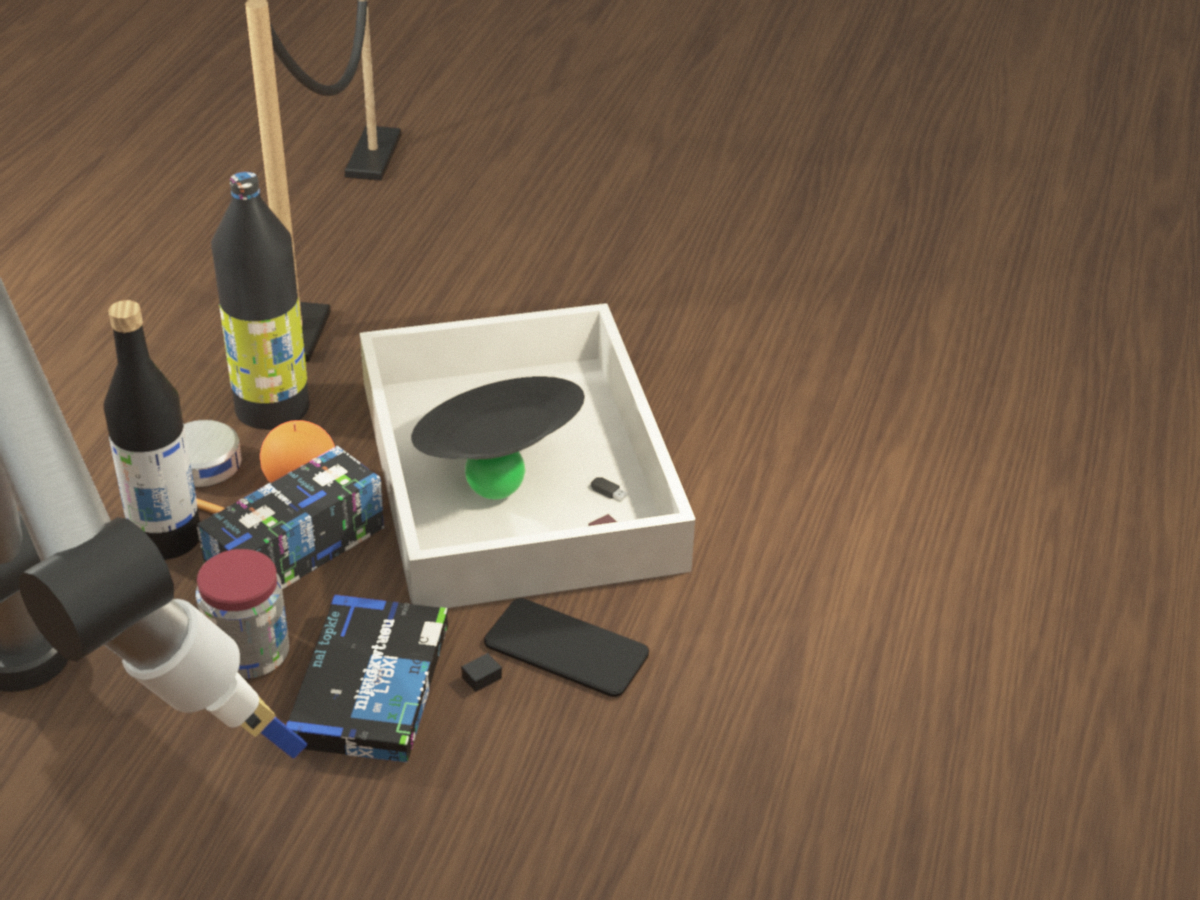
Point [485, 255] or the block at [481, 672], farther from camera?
point [485, 255]
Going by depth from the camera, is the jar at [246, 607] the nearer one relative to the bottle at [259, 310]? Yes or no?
yes
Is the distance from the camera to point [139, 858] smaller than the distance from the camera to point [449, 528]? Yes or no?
yes
